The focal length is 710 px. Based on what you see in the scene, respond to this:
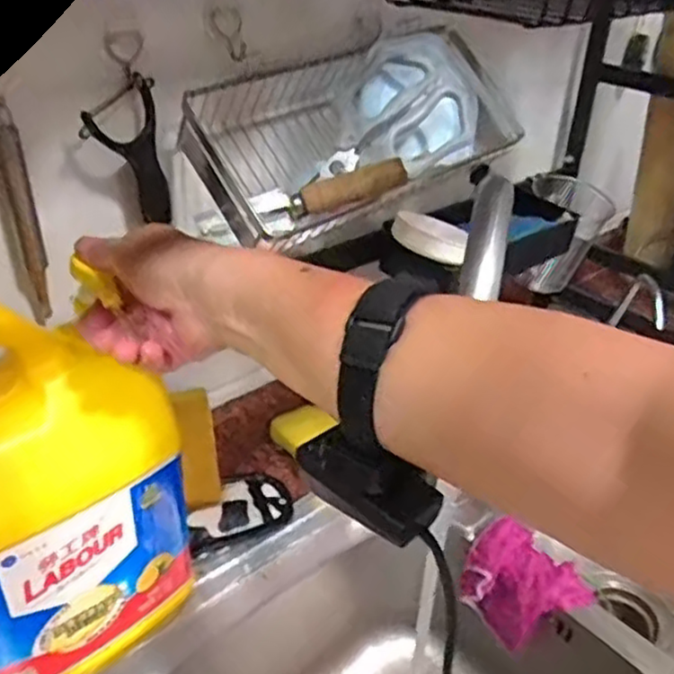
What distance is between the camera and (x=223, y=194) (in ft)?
1.73

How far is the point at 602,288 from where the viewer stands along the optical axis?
101.5cm

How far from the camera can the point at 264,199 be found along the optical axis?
1.793 ft

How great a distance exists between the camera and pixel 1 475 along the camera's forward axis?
0.41m

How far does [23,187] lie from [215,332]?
0.695 feet

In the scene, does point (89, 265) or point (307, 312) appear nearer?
point (307, 312)

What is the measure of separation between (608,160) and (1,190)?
0.87 metres

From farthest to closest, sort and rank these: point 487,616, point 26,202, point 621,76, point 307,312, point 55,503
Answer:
point 621,76
point 487,616
point 26,202
point 55,503
point 307,312

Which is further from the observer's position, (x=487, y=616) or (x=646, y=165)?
(x=646, y=165)

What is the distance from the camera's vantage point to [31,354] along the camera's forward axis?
1.383 ft

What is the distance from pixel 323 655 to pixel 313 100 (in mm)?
532

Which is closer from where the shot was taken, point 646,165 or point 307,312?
point 307,312

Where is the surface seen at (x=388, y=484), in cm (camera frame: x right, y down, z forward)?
(2.4, 6.8, 32.6)

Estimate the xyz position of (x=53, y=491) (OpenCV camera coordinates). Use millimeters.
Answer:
(-168, 92, 424)

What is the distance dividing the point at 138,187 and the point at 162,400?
0.559 feet

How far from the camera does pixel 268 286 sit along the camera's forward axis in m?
0.34

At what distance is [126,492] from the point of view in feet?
1.49

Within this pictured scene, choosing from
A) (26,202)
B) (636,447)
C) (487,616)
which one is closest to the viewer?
(636,447)

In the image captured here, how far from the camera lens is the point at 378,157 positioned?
1.817 ft

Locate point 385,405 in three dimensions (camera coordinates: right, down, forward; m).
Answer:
(0.020, 0.028, 0.294)

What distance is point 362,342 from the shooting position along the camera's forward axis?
0.982 feet

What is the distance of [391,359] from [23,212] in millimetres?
324

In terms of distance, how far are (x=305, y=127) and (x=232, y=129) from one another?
2.73 inches
